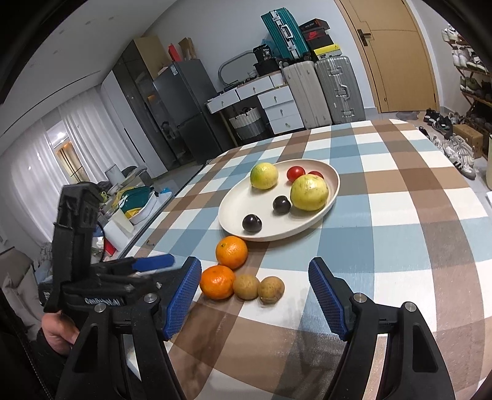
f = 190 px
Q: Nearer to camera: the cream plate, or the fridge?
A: the cream plate
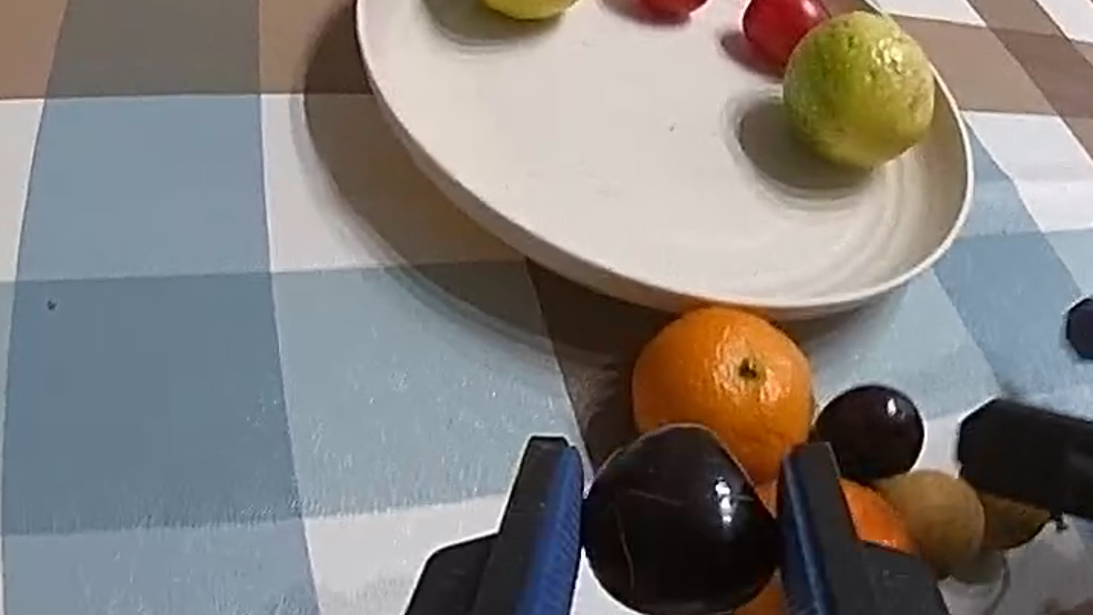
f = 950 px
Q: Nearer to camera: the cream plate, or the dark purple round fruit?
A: the dark purple round fruit
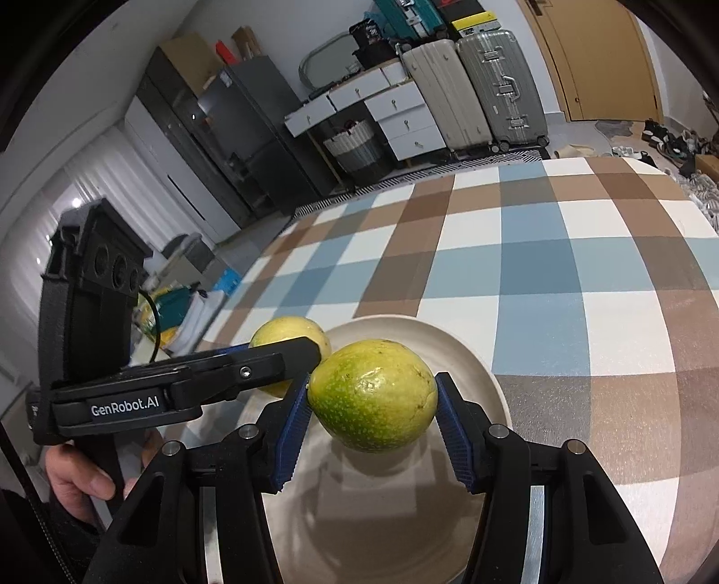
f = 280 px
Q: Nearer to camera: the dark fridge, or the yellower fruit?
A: the yellower fruit
